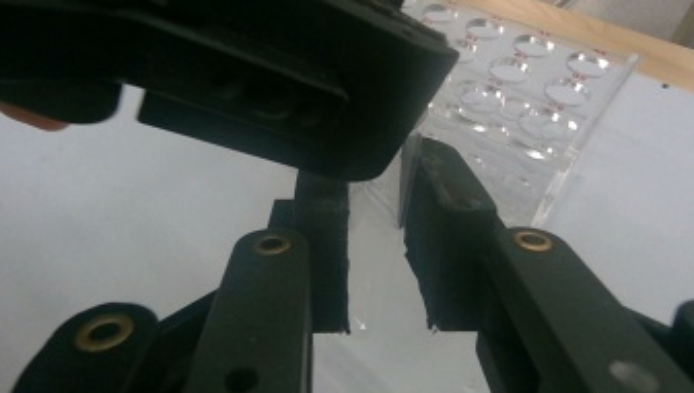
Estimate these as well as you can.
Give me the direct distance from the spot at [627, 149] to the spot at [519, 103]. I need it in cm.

It's about 12.6cm.

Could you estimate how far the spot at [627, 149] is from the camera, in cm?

Its depth is about 25.5cm.

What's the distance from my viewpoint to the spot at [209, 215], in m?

Estimated at 0.227m.

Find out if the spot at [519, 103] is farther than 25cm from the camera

no

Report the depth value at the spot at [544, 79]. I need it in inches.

Around 7.1in.

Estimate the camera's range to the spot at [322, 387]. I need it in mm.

Somewhere near 173mm.

